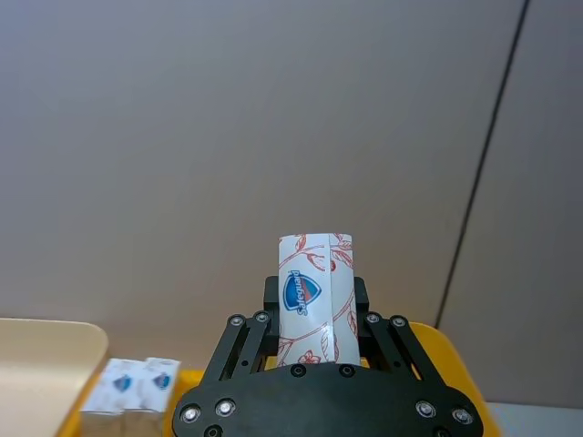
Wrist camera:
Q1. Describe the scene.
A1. A black gripper holds a small white package with red floral patterns and a blue emblem. Behind it is something yellow, with similar white packages and the edge of a cream-coloured container at the lower left. A plain greyish surface with a dark line fills the background.

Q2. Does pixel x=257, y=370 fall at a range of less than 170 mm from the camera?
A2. yes

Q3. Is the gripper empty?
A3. No, it's holding a package.

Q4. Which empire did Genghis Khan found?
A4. Genghis Khan founded the Mongol Empire.

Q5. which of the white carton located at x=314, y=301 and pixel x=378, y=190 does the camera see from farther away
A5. pixel x=378, y=190

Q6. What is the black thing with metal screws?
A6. A gripper

